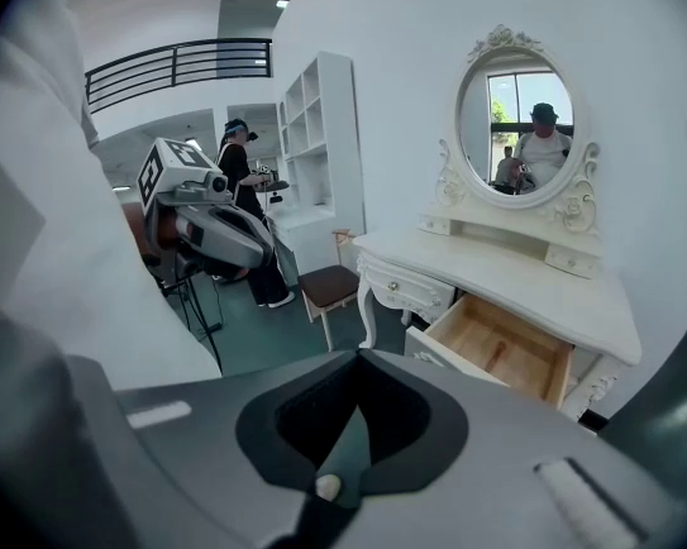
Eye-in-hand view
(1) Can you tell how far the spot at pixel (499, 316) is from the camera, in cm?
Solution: ~45.9 centimeters
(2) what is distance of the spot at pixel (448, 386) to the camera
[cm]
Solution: ~6.7 centimeters
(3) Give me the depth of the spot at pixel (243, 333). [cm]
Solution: ~160.8 centimeters
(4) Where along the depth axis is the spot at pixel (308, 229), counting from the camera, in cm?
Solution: ~133.6 centimeters
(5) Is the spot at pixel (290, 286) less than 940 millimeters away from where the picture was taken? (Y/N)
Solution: N
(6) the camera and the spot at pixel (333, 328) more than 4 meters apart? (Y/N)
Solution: N
